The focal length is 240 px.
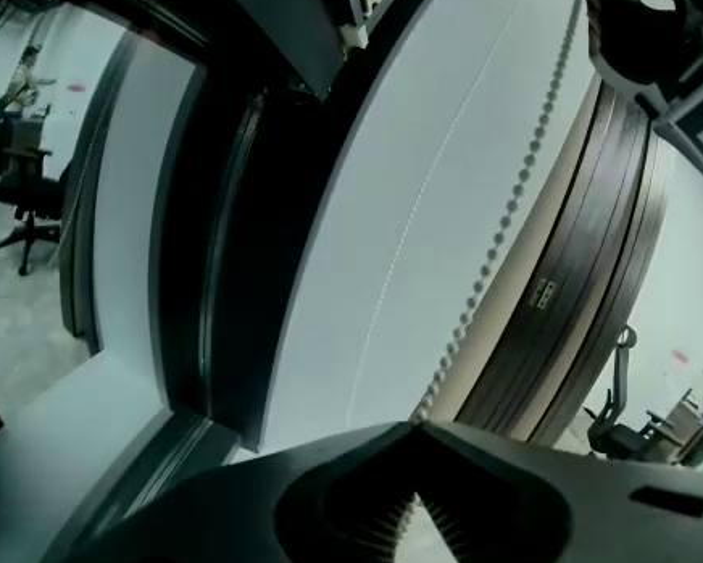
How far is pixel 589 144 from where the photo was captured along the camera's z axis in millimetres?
262

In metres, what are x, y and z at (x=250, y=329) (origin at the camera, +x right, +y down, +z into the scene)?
(-0.149, 0.069, 0.354)

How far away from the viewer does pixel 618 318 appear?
0.404 metres

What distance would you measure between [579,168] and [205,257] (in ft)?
1.984

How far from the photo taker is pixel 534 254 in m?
0.331

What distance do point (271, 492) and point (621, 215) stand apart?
2.389 feet

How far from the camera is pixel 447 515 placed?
0.066m

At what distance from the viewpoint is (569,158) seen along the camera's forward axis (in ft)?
0.907

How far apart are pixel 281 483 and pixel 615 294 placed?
0.762 m

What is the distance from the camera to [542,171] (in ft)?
0.808

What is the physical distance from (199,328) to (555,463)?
449 millimetres

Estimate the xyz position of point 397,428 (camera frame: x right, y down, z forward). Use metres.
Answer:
(0.017, 0.062, 0.091)

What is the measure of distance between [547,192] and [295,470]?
0.445 meters

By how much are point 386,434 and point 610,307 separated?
717mm

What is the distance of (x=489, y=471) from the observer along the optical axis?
49 mm

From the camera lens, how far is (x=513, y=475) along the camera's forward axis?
4.4 cm

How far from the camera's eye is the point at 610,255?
1.223ft

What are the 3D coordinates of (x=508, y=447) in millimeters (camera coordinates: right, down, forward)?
(50, 56, 59)
